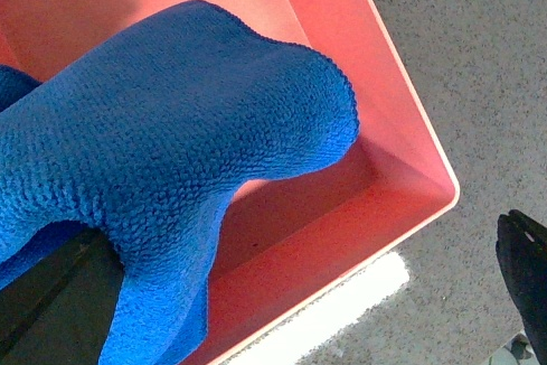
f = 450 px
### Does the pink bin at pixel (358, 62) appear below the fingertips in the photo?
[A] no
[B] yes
[A]

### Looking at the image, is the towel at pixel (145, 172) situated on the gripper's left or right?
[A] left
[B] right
[A]

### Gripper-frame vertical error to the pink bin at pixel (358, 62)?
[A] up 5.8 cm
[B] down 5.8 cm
[B]

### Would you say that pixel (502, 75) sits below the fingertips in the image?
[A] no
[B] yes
[A]

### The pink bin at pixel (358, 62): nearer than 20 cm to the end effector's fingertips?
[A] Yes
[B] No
[B]

